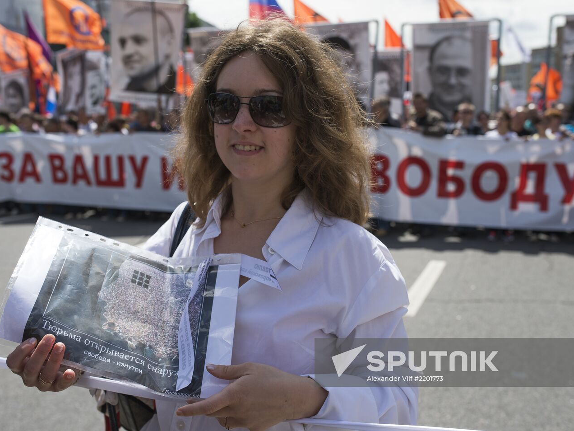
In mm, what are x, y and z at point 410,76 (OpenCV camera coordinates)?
(2205, -2480, 9675)

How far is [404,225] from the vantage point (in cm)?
890

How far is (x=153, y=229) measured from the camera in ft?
28.7

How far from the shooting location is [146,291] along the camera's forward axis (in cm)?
135

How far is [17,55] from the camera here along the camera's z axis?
56.3ft

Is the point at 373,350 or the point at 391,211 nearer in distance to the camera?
the point at 373,350

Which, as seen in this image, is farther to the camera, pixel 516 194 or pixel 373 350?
pixel 516 194

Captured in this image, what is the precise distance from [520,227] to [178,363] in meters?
7.55

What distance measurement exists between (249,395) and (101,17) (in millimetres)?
13936

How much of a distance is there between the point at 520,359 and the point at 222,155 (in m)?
3.08

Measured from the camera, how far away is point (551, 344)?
4025mm

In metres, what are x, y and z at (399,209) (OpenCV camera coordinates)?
(1.75, -0.09, 8.40)

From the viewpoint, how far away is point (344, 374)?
1.36 m

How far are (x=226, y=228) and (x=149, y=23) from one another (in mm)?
9245

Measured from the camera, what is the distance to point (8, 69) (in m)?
17.1

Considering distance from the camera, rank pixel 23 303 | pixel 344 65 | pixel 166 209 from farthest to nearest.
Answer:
1. pixel 166 209
2. pixel 344 65
3. pixel 23 303

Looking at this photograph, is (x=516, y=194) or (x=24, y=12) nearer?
(x=516, y=194)

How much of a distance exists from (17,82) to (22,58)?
0.88 meters

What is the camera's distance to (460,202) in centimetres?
813

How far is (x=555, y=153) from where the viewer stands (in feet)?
25.5

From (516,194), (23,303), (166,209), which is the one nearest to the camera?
(23,303)

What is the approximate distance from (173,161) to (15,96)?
58.0 feet

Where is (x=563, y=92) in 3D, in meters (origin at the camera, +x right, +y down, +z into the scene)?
(4.70, -2.09, 9.19)
